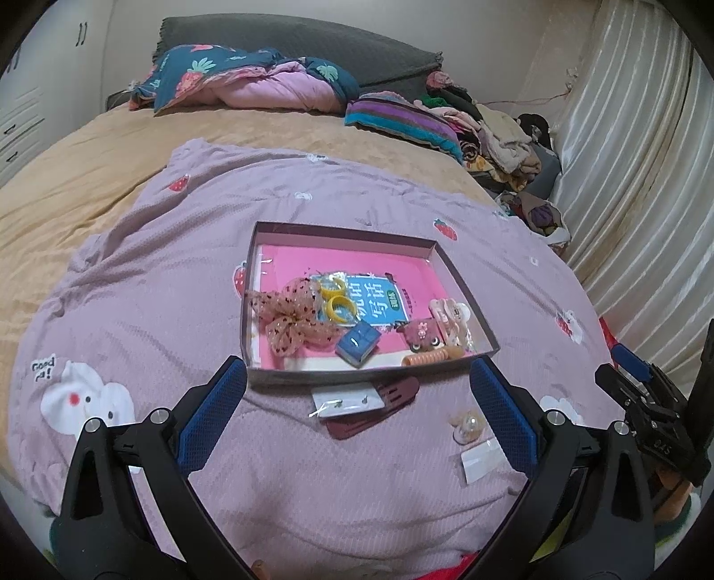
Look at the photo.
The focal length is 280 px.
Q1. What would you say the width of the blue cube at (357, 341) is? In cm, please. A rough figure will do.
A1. 4cm

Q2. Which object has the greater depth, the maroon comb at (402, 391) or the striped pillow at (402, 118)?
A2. the striped pillow

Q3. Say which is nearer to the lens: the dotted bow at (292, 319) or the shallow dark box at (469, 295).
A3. the dotted bow

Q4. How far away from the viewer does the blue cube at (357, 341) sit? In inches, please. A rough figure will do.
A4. 11in

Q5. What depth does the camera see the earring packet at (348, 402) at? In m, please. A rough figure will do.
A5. 0.24m

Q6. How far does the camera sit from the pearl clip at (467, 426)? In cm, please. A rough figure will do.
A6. 27cm

